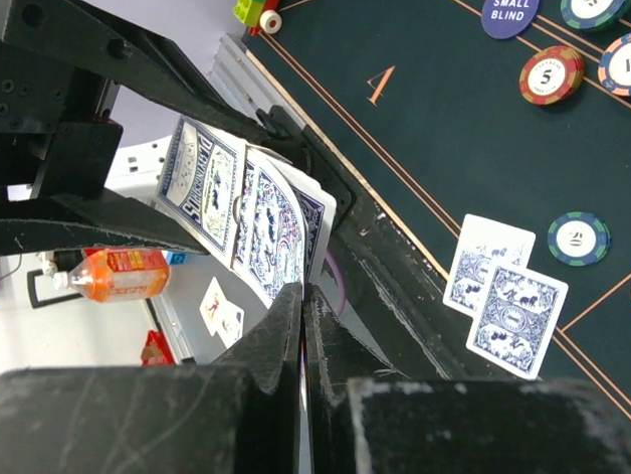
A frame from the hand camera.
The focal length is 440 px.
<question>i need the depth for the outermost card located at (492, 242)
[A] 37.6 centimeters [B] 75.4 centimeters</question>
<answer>[A]</answer>
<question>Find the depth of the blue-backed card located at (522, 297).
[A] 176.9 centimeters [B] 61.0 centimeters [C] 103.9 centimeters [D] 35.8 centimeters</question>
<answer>[D]</answer>
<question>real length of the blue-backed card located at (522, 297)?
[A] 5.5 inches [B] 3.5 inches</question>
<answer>[B]</answer>
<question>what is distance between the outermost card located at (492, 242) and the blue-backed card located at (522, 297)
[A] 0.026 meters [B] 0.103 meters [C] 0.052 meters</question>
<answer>[C]</answer>
